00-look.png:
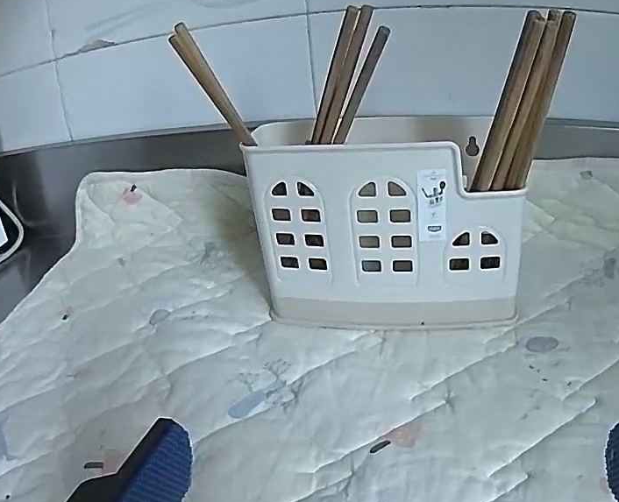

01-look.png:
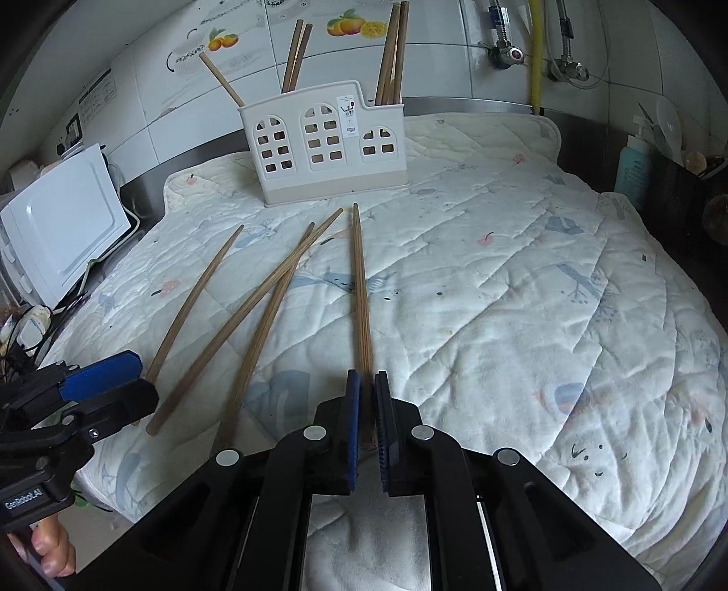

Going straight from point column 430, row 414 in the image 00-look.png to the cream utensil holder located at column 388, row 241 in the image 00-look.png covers 5 inches.
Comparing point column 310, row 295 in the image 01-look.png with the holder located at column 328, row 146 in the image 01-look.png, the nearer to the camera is point column 310, row 295 in the image 01-look.png.
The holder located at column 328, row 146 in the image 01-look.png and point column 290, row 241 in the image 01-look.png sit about 5 inches from each other.
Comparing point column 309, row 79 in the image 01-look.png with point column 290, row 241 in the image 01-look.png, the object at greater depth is point column 309, row 79 in the image 01-look.png.
